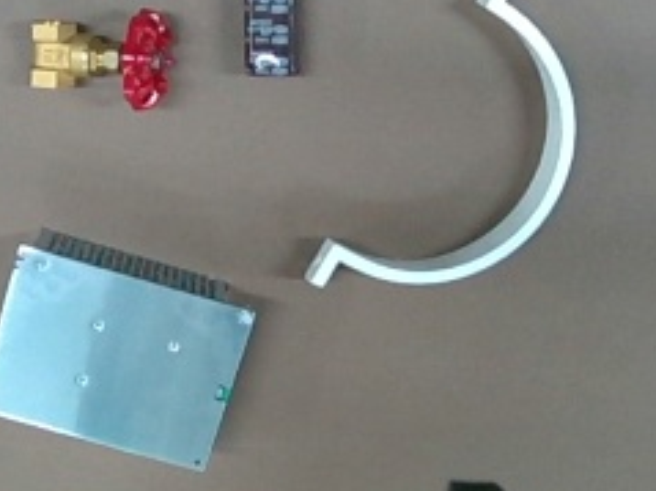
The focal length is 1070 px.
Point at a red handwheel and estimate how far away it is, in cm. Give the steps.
Pixel: (149, 31)
Opposite edges: (148, 9), (148, 108)
Apparent size = 108 - 9 = 99 px
Real size ≈ 5.0 cm
Distance from the camera = focal length * real size / apparent size = 1070 * 5.0 / 99 = 54.0 cm
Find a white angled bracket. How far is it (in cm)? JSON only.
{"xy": [514, 229], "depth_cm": 57.1}
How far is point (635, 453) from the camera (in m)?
0.619
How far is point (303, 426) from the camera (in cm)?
61.7
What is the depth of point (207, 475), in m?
0.624
